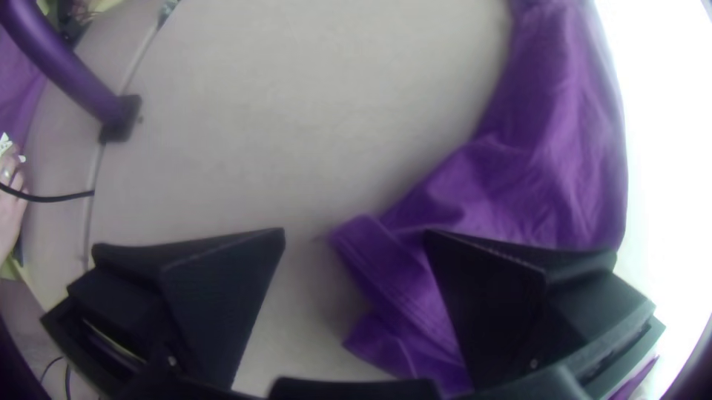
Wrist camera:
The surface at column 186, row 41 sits 0.186 metres from the camera.
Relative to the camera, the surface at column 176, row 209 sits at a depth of 0.143 metres.
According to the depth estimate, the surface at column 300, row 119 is 0.169 metres from the camera.
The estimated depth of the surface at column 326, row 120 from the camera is 0.171 metres.
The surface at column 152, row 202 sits 0.141 metres from the camera.
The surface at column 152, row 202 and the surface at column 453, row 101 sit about 0.243 metres from each other.
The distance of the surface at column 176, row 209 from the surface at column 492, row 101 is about 0.257 metres.
